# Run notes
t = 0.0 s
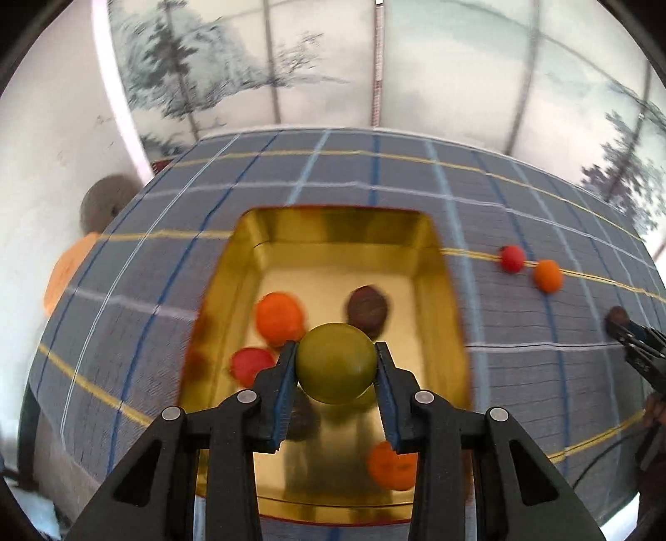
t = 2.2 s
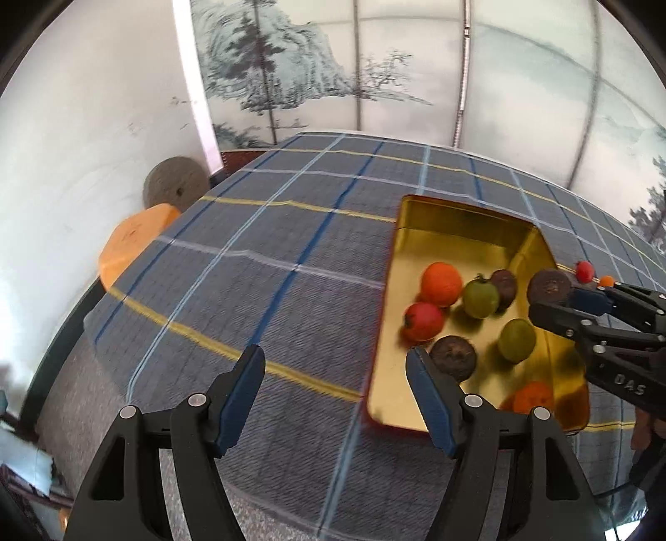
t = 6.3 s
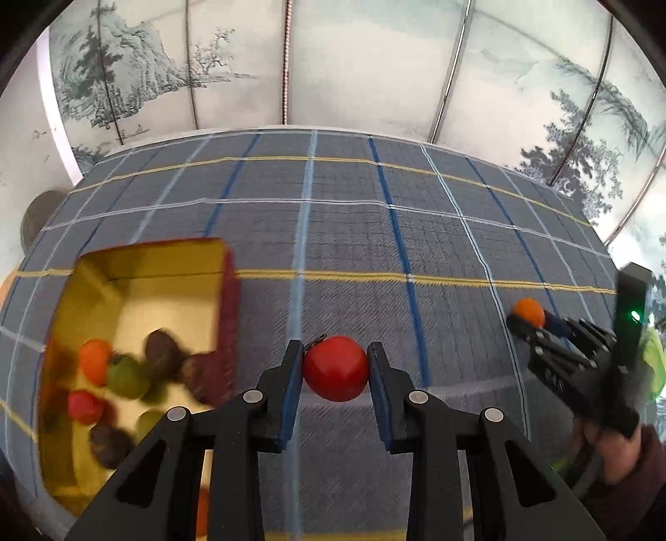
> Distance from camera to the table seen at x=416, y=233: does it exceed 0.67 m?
no
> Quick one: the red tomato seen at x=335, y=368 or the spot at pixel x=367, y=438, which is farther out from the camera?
the spot at pixel x=367, y=438
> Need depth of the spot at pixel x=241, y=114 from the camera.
0.741 m
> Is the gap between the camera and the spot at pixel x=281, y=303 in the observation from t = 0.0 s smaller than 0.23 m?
yes
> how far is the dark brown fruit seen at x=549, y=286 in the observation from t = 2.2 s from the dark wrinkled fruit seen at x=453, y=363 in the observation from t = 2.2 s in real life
0.090 m
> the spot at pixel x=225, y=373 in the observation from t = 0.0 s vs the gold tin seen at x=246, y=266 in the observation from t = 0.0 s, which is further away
the gold tin seen at x=246, y=266 in the observation from t = 0.0 s
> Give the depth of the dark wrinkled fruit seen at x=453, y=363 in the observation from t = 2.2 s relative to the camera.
0.162 m
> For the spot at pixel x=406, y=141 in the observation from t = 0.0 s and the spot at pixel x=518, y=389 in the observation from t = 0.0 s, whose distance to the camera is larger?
the spot at pixel x=406, y=141 in the observation from t = 0.0 s
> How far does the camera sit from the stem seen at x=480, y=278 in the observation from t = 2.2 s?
0.199 m
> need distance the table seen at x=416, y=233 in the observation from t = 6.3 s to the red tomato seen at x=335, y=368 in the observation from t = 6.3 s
0.216 m
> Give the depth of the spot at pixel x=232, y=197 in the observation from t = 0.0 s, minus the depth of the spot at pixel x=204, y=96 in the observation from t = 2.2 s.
-0.811 m
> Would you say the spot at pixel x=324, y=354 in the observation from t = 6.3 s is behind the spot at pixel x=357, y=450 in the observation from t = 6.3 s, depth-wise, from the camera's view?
no
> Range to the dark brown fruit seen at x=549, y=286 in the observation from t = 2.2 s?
0.132 m
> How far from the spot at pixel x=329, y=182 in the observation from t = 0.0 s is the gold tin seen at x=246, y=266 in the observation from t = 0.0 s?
0.177 m
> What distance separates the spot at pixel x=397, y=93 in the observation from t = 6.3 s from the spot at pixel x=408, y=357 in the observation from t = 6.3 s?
0.774 m
